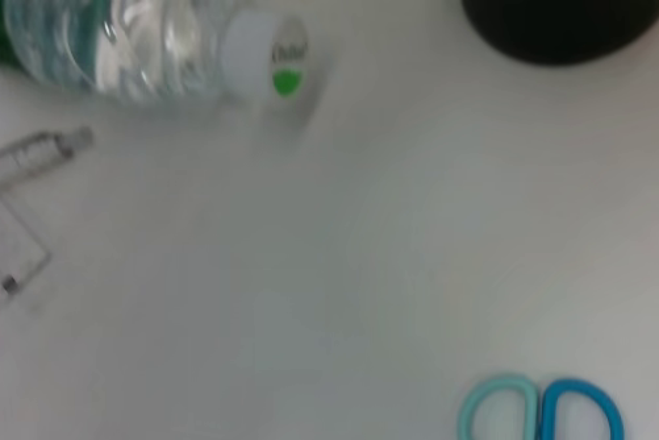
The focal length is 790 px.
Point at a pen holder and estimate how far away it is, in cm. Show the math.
Position in the image: (537, 32)
Opposite edges: (479, 32), (643, 32)
Apparent span = 643 − 479 = 164 px
True span ≈ 5.7 cm
Distance from the camera = focal length × true span ÷ apparent span = 790 × 5.7 ÷ 164 = 27.5 cm
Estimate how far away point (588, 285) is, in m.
0.267
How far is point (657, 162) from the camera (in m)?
0.270
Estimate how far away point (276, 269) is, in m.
0.293
